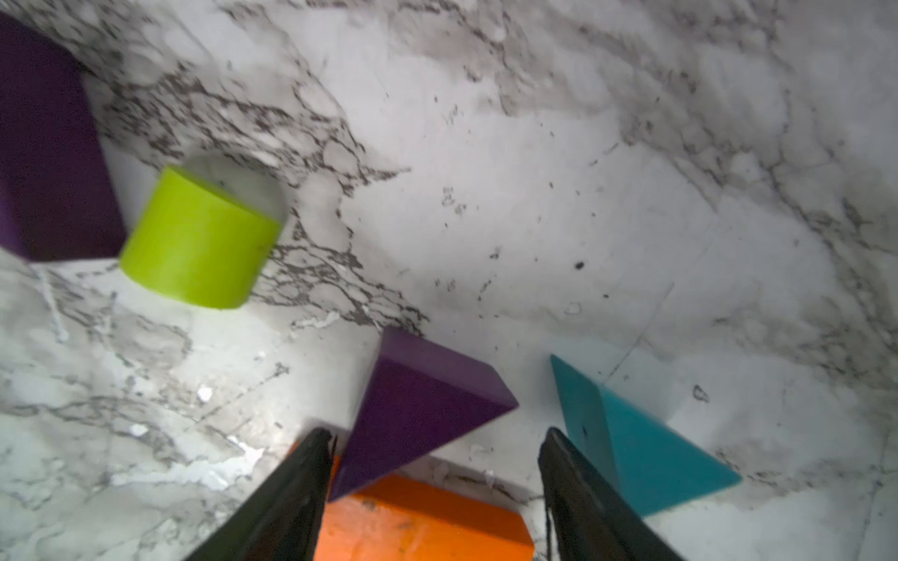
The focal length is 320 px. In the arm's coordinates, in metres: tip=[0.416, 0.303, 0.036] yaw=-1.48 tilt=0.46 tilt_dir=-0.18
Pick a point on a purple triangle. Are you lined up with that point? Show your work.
Purple triangle: pixel (417, 403)
Going straight down, the gripper lands at: (435, 423)
Gap right in the picture ≈ -0.009 m
Gap up in the picture ≈ 0.017 m
Picture right, in the arm's axes = (cos(yaw), sin(yaw)) = (cos(-1.48), sin(-1.48)) = (0.091, -0.996)
Picture up, in the arm's axes = (-sin(yaw), cos(yaw)) = (0.996, 0.091)
Move = gap right · picture right + gap up · picture up = -0.009 · (0.091, -0.996) + 0.017 · (0.996, 0.091) = (0.016, 0.011) m
Target = tip + move = (0.416, 0.303) + (0.016, 0.011) = (0.432, 0.314) m
Length of the move = √(0.016² + 0.011²) = 0.019 m
Lined up (within 0.02 m)? 0.019 < 0.02, so yes
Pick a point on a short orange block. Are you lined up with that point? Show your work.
Short orange block: pixel (428, 520)
Going straight down, the gripper lands at: (435, 423)
Gap right in the picture ≈ -0.003 m
Gap up in the picture ≈ -0.027 m
Picture right, in the arm's axes = (cos(yaw), sin(yaw)) = (cos(-1.48), sin(-1.48)) = (0.091, -0.996)
Picture up, in the arm's axes = (-sin(yaw), cos(yaw)) = (0.996, 0.091)
Move = gap right · picture right + gap up · picture up = -0.003 · (0.091, -0.996) + (-0.027) · (0.996, 0.091) = (-0.027, 0.001) m
Target = tip + move = (0.416, 0.303) + (-0.027, 0.001) = (0.389, 0.304) m
Length of the move = √((-0.027)² + 0.001²) = 0.027 m
Lined up (within 0.02 m)? 0.027 ≥ 0.02, so no
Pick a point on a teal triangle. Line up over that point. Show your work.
Teal triangle: pixel (632, 446)
Going straight down, the gripper lands at: (435, 423)
Gap right in the picture ≈ 0.053 m
Gap up in the picture ≈ 0.005 m, after correcting for the viewing angle (in raw pixels, the point is below the landing spot)
Picture right, in the arm's axes = (cos(yaw), sin(yaw)) = (cos(-1.48), sin(-1.48)) = (0.091, -0.996)
Picture up, in the arm's axes = (-sin(yaw), cos(yaw)) = (0.996, 0.091)
Move = gap right · picture right + gap up · picture up = 0.053 · (0.091, -0.996) + 0.005 · (0.996, 0.091) = (0.010, -0.052) m
Target = tip + move = (0.416, 0.303) + (0.010, -0.052) = (0.426, 0.251) m
Length of the move = √(0.010² + (-0.052)²) = 0.053 m
Lined up before the move (within 0.02 m)? 0.053 ≥ 0.02, so no
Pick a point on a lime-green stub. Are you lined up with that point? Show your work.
Lime-green stub: pixel (199, 238)
Going straight down, the gripper lands at: (435, 423)
Gap right in the picture ≈ -0.068 m
Gap up in the picture ≈ 0.059 m
Picture right, in the arm's axes = (cos(yaw), sin(yaw)) = (cos(-1.48), sin(-1.48)) = (0.091, -0.996)
Picture up, in the arm's axes = (-sin(yaw), cos(yaw)) = (0.996, 0.091)
Move = gap right · picture right + gap up · picture up = -0.068 · (0.091, -0.996) + 0.059 · (0.996, 0.091) = (0.053, 0.073) m
Target = tip + move = (0.416, 0.303) + (0.053, 0.073) = (0.469, 0.376) m
Length of the move = √(0.053² + 0.073²) = 0.090 m
Lined up (within 0.02 m)? 0.090 ≥ 0.02, so no
